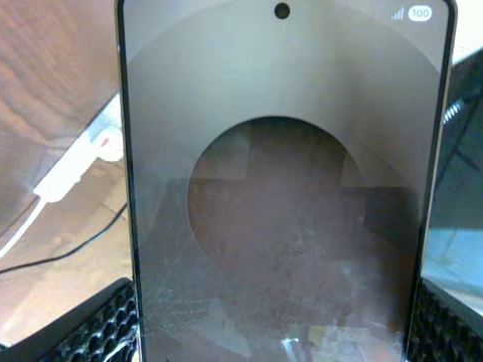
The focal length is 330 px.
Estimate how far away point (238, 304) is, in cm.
9.1
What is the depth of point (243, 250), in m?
0.088
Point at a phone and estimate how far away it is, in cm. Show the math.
Position in the image: (283, 94)
Edges: (128, 181), (432, 181)
Apparent span = 432 − 128 = 304 px
True span ≈ 7.8 cm
Depth = focal length × true span / apparent span = 330 × 7.8 / 304 = 8.5 cm
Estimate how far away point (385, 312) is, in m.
0.092
